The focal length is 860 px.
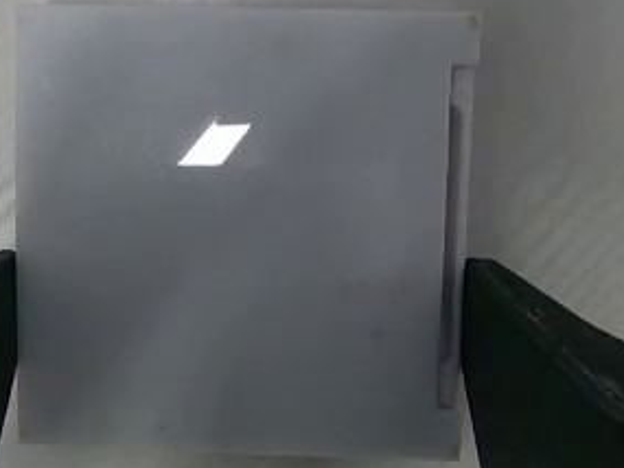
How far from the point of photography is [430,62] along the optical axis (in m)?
0.127

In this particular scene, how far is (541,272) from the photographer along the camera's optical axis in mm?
156

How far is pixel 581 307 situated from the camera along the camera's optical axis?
0.158m

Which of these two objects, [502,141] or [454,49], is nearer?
[454,49]

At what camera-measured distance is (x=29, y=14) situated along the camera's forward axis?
127 mm

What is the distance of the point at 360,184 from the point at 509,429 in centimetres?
4.1

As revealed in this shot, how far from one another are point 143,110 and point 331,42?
0.030 metres

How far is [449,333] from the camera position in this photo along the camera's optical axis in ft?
0.441

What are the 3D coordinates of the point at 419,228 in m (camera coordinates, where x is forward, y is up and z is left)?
(0.131, 0.001, -0.016)

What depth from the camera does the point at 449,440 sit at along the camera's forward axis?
0.137 meters

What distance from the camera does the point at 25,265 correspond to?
0.134 metres

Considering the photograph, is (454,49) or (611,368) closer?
(611,368)

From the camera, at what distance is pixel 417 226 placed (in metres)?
0.131

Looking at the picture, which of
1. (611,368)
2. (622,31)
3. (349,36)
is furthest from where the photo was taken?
(622,31)

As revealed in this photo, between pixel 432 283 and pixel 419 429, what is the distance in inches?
0.92

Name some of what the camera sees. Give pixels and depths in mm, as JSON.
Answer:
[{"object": "square makeup case", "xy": [239, 143], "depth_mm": 129}]

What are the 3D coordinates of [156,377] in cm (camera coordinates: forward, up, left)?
(13.6, -2.2, 2.5)

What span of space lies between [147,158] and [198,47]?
19 millimetres
